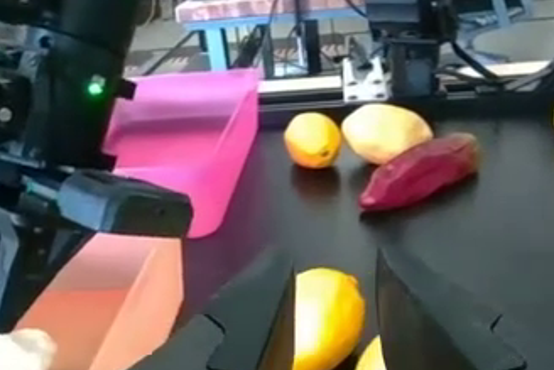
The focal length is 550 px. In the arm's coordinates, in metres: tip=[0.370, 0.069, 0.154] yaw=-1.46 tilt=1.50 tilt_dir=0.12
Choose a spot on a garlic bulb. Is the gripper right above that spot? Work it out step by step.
Garlic bulb: at (19, 355)
Going straight down, the gripper lands: below the picture
Offset right in the picture: about -0.179 m
Offset up in the picture: about 0.141 m
Picture right, in the arm's axes = (cos(yaw), sin(yaw)) = (cos(-1.46), sin(-1.46)) = (0.111, -0.994)
Picture up, in the arm's axes = (-sin(yaw), cos(yaw)) = (0.994, 0.111)
Move = offset right * picture right + offset up * picture up = -0.179 * (0.111, -0.994) + 0.141 * (0.994, 0.111) = (0.120, 0.194) m
Target = tip + move = (0.370, 0.069) + (0.120, 0.194) = (0.490, 0.263) m
Distance to move = sqrt(0.120^2 + 0.194^2) = 0.228 m
Lined up (within 0.02 m)? 0.228 >= 0.02, so no
